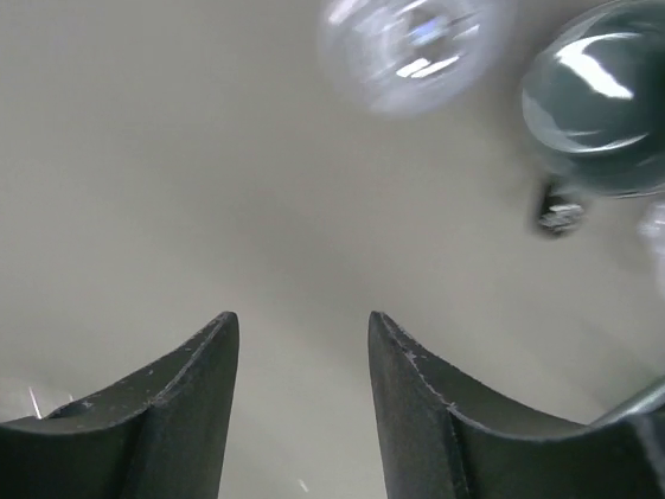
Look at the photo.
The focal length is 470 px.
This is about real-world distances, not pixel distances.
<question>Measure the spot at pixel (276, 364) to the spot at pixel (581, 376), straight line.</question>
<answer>About 10.2 inches, straight-line.</answer>
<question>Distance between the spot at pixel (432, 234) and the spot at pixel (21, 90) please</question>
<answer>Around 15.5 inches.</answer>
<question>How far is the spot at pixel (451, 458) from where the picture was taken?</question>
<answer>About 2.6 inches.</answer>
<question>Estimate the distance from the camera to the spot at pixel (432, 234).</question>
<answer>About 14.0 inches from the camera.</answer>
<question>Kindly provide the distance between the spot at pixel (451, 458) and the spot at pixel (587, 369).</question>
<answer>It's about 13.7 inches.</answer>
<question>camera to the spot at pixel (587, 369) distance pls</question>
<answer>About 14.1 inches.</answer>
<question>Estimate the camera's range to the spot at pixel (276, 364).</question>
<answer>Looks like 17.4 inches.</answer>
